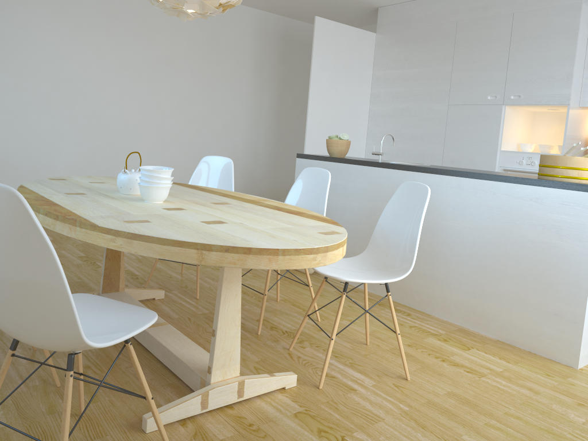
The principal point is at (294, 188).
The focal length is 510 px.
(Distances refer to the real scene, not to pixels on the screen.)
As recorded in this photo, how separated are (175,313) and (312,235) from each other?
4.93ft

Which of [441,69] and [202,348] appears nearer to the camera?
[202,348]

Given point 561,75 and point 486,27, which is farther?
point 486,27

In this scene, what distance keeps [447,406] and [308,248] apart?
109 centimetres

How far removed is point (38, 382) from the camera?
206cm

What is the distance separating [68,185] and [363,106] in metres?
4.05

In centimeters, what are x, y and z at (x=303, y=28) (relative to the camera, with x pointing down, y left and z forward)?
(-222, -13, 706)

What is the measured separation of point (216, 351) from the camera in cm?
196

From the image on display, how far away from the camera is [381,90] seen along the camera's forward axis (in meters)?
5.98

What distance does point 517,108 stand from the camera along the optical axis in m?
4.95

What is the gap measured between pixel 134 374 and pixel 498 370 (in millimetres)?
1745

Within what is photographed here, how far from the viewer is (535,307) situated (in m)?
2.78

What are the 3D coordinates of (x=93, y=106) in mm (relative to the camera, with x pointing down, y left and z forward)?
(-872, 2137, 5411)

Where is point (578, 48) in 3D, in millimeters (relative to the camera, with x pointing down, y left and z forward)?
(-1195, -2431, 4341)

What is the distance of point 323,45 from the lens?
5553 millimetres

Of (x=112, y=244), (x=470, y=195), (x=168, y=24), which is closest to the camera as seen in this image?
(x=112, y=244)

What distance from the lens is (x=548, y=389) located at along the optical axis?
2.36m

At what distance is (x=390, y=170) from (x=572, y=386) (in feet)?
5.58

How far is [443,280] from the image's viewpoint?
3.23 meters

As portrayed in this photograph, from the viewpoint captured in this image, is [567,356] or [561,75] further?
[561,75]

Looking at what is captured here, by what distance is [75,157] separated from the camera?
211 inches

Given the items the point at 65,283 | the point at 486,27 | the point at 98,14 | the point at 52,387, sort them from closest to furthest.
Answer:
the point at 65,283 → the point at 52,387 → the point at 486,27 → the point at 98,14

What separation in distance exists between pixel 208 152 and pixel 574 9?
415cm
